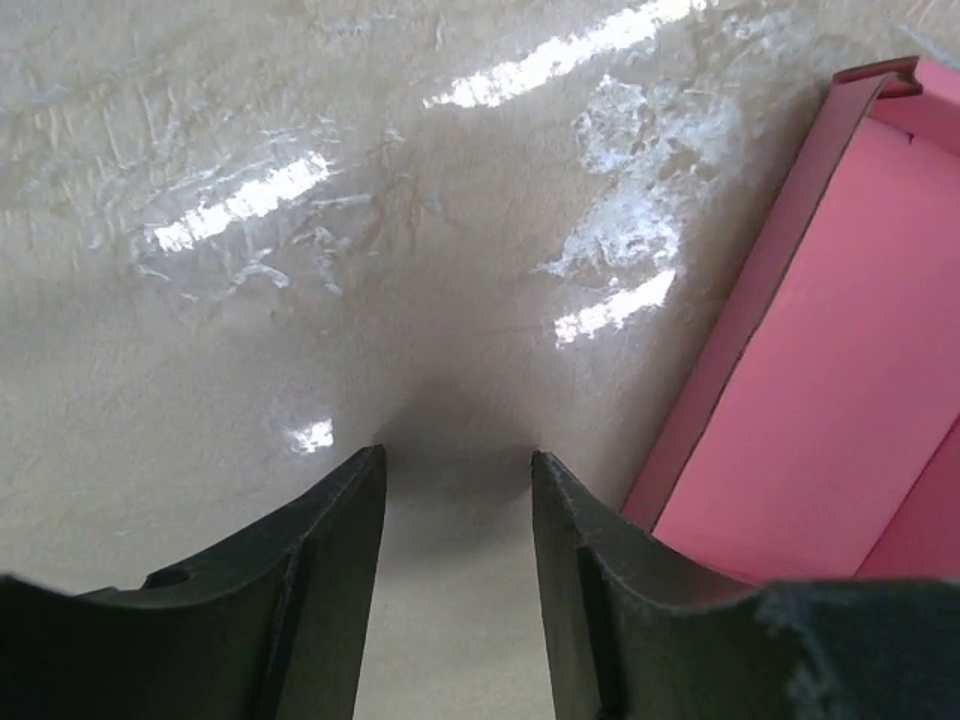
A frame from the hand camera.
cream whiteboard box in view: N.
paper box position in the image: (840, 390)
